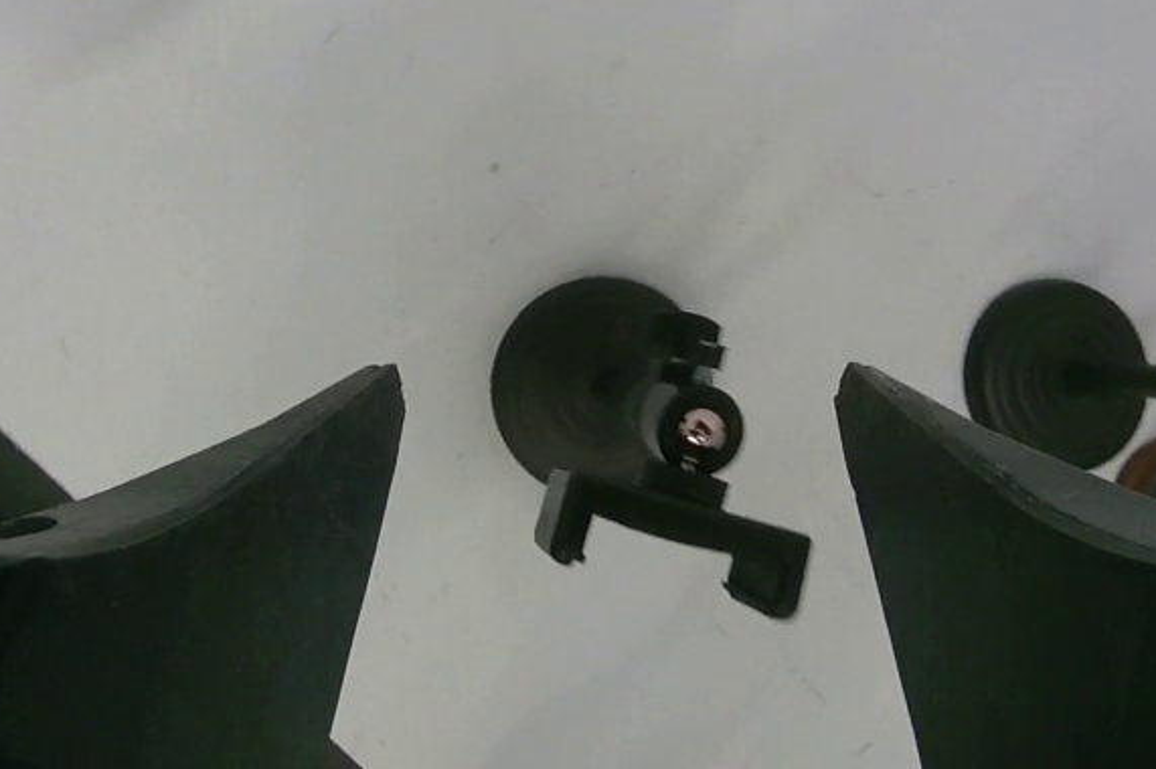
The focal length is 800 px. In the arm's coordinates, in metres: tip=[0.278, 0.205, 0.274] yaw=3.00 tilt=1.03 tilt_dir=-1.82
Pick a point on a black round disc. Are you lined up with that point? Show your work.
Black round disc: at (1045, 324)
Going straight down, the gripper lands at: (532, 386)
Error right in the picture ~ 0.285 m
Error up in the picture ~ 0.034 m
Picture right, in the arm's axes = (cos(yaw), sin(yaw)) = (cos(3.00), sin(3.00)) = (-0.990, 0.141)
Picture up, in the arm's axes = (-sin(yaw), cos(yaw)) = (-0.141, -0.990)
Move = error right * picture right + error up * picture up = 0.285 * (-0.990, 0.141) + 0.034 * (-0.141, -0.990) = (-0.287, 0.007) m
Target = tip + move = (0.278, 0.205) + (-0.287, 0.007) = (-0.009, 0.212) m
Length of the move = sqrt((-0.287)**2 + 0.007**2) = 0.287 m
Lined up (within 0.02 m)? 0.287 >= 0.02, so no
